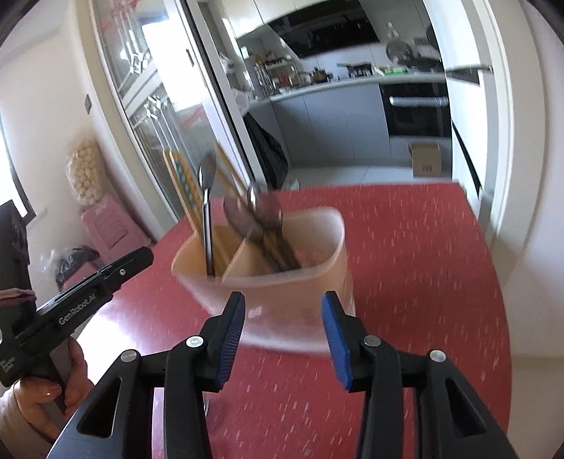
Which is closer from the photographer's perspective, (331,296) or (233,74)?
(331,296)

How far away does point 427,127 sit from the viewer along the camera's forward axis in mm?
1356

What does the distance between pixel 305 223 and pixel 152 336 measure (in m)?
0.311

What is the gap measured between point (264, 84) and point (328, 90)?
847mm

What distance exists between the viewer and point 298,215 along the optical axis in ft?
0.678

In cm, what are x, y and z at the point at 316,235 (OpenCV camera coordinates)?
(3.1, 0.5, 20.1)

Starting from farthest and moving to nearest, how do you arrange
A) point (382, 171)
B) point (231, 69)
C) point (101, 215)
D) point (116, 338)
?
point (231, 69) → point (382, 171) → point (101, 215) → point (116, 338)

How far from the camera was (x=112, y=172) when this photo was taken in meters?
1.188

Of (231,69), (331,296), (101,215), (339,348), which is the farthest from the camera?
(231,69)

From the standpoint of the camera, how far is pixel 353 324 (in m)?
0.086

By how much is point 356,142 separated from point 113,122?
178.1 cm

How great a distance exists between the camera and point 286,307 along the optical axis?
0.170 m

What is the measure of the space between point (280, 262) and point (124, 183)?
4.515 ft

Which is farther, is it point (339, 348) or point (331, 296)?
point (331, 296)

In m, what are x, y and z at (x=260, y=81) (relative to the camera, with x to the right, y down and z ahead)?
(-0.231, -1.602, 2.094)

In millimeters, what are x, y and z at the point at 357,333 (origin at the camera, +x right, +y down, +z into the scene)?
(30, 40, 80)

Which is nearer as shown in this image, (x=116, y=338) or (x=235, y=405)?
(x=235, y=405)

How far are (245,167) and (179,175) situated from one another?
1.383 feet

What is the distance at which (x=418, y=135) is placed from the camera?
1.442 metres

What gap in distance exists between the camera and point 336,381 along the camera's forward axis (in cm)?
18.7

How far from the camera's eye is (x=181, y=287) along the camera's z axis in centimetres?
38.9

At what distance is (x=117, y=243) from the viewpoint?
1.216m

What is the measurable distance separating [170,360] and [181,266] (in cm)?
16.0
